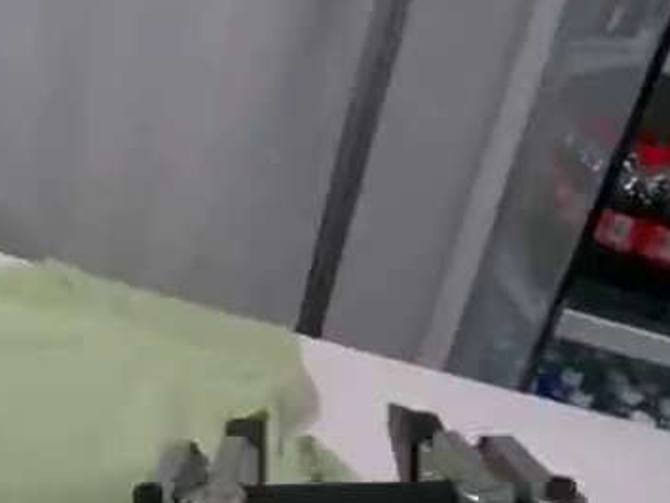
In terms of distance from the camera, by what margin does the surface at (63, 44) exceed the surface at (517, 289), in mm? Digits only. 454
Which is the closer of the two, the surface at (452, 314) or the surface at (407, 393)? surface at (407, 393)
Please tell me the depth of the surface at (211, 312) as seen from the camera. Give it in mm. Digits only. 429
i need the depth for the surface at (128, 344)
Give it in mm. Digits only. 365
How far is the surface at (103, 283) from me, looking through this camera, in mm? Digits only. 427
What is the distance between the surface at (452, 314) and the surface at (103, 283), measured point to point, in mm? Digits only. 1056
